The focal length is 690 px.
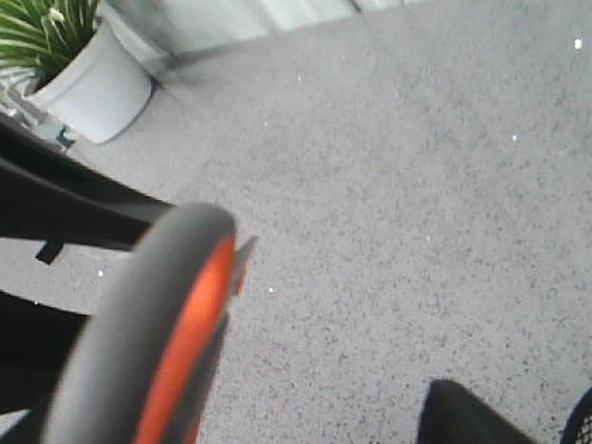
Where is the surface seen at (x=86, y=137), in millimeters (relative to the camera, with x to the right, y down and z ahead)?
(-346, -140, 1129)

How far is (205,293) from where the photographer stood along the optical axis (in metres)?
0.090

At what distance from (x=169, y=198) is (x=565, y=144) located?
0.472m

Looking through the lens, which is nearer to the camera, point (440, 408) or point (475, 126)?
point (440, 408)

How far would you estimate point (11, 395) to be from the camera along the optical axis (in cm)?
16.0

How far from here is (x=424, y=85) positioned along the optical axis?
63.5 centimetres

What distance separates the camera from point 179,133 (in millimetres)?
934

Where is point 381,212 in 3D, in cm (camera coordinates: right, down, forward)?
(6.8, -0.8, 55.5)

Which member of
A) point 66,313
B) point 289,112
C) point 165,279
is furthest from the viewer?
point 289,112

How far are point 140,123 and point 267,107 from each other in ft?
1.090

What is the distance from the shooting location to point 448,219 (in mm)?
504

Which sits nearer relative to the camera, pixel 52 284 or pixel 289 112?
pixel 289 112

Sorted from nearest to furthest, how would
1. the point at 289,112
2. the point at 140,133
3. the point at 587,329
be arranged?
the point at 587,329, the point at 289,112, the point at 140,133

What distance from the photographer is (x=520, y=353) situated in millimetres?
397

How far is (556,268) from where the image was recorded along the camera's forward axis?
42.0cm

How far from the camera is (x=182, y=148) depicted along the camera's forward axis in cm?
89.7

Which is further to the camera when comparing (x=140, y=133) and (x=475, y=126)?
(x=140, y=133)

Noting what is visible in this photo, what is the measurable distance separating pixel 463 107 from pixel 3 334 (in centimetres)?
47.5

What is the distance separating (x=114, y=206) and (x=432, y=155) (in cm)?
43.5

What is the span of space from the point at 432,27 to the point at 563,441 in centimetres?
51.8

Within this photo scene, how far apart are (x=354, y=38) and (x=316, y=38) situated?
81 mm

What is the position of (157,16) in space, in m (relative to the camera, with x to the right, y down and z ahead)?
(-0.216, -0.319, 1.078)

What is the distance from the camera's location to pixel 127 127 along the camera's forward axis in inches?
43.26
